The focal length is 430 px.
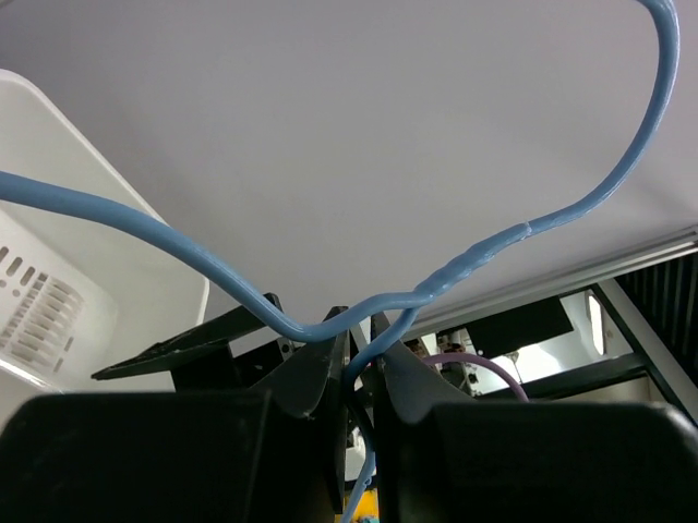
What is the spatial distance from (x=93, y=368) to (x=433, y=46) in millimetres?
605

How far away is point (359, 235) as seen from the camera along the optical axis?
70.0 cm

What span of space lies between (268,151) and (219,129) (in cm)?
7.0

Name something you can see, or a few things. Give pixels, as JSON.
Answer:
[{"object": "hanger", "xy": [479, 256]}]

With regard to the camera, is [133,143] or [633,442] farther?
[133,143]

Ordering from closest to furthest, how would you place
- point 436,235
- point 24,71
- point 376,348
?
point 376,348 < point 24,71 < point 436,235

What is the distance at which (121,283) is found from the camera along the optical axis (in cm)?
62.5

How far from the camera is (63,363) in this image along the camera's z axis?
527mm

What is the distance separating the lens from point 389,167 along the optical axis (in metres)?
0.622

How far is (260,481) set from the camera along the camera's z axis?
33mm

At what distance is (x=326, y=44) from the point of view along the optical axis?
507mm

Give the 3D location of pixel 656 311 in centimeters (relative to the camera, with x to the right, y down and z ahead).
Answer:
(281.9, 45.8, 394.0)

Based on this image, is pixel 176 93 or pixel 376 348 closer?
pixel 376 348

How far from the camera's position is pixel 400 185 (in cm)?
64.5

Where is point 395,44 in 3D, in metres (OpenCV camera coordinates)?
(0.049, -0.265, 0.514)

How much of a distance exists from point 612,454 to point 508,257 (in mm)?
767

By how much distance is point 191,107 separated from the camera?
54.4 cm

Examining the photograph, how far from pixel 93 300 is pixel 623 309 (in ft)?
15.333
